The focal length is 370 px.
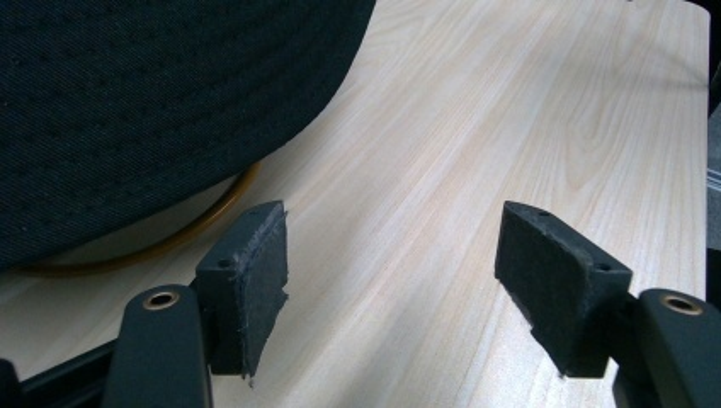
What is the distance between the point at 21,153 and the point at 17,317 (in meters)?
0.110

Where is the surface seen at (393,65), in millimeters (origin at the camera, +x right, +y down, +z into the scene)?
(27, -108, 288)

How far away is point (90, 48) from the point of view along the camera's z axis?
3.52 inches

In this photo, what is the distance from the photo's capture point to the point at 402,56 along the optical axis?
296 mm

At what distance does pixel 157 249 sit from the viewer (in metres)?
0.174

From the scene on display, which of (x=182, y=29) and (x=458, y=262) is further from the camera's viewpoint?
(x=458, y=262)

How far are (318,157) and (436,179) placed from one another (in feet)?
0.231

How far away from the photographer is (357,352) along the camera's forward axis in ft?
0.494

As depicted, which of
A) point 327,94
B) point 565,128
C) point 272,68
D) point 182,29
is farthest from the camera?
point 565,128

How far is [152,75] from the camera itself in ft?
0.327

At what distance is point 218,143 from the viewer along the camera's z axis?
11.5cm

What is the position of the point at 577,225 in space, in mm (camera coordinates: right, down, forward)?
(117, 12, 197)

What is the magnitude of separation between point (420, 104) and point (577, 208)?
0.119 metres

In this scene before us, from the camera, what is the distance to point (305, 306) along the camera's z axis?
162 millimetres

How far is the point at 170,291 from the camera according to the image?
2.69 inches

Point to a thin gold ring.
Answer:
(182,233)

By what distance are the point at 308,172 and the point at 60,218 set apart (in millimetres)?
130

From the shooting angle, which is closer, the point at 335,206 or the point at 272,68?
the point at 272,68
